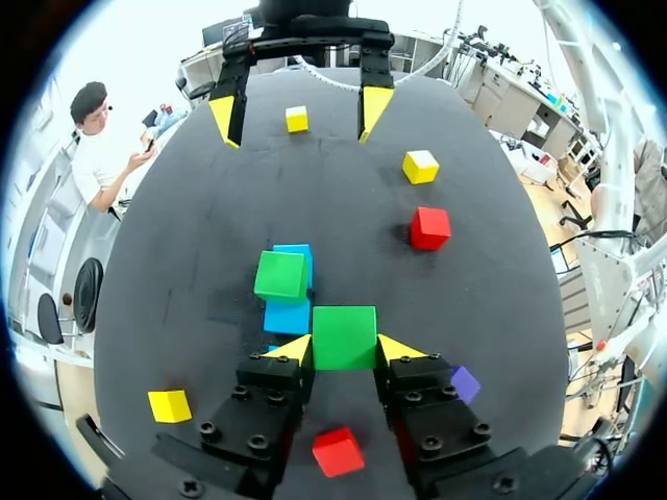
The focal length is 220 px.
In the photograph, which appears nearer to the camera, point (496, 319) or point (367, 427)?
point (367, 427)

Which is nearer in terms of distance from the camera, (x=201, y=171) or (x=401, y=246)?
(x=401, y=246)

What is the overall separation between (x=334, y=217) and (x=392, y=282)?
0.294ft

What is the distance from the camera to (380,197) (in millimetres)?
239

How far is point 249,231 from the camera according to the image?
0.22 meters

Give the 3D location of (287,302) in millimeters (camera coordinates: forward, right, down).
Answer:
(145, -39, 33)

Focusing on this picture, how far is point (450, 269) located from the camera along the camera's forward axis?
0.672ft

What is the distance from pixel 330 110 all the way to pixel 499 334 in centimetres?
40.8

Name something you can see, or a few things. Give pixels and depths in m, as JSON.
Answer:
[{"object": "held green cube", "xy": [343, 336], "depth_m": 0.101}]

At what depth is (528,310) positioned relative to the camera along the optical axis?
0.18 m

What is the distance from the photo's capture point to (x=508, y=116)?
1.12 metres

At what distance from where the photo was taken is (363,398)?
0.505 feet

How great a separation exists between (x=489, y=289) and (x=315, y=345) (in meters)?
0.20

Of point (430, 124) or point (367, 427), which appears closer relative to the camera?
point (367, 427)

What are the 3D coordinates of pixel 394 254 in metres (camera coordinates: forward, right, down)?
(0.210, 0.049, 0.000)

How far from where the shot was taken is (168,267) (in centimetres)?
19.7

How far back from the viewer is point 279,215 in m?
0.23

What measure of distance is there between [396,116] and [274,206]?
0.881ft
